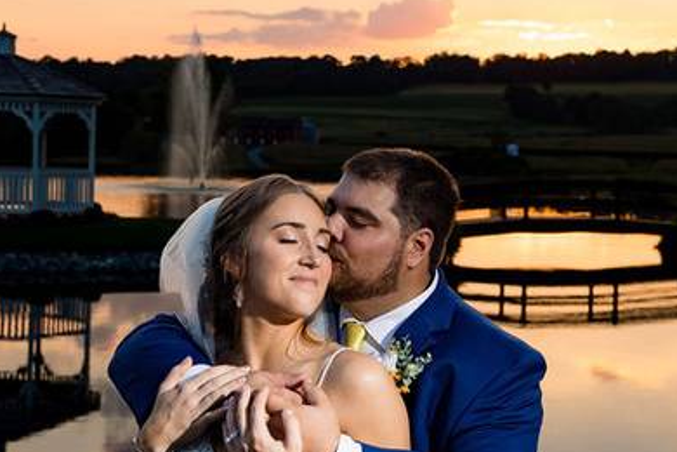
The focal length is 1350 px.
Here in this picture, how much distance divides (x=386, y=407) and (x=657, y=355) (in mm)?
17503

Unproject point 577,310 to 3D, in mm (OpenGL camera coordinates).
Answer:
(4258, -1504, -24015)

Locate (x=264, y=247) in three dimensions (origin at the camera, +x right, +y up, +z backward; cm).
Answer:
(-15, -4, -288)

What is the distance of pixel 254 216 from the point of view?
291 cm

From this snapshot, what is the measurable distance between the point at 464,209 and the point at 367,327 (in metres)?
39.7

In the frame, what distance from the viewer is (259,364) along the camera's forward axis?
2980 mm

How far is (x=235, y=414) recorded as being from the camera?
270 cm

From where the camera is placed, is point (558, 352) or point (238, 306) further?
point (558, 352)

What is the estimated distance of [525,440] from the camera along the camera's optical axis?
304 cm

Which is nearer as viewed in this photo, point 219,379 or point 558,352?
point 219,379

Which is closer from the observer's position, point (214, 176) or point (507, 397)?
point (507, 397)

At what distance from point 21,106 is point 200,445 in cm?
3100

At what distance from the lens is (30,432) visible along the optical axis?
15.0m

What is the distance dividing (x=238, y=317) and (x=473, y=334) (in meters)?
0.56

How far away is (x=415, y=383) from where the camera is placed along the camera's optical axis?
122 inches

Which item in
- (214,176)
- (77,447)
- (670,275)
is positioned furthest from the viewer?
(214,176)

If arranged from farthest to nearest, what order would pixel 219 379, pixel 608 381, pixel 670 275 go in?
pixel 670 275 → pixel 608 381 → pixel 219 379

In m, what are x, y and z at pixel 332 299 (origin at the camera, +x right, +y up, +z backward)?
(-0.01, -0.18, -3.40)

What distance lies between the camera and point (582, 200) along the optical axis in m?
40.0

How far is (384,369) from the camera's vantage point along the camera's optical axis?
2.94 metres

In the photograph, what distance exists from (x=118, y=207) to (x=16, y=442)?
25253 mm

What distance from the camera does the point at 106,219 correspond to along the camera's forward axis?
3231cm

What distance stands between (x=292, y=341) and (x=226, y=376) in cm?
27
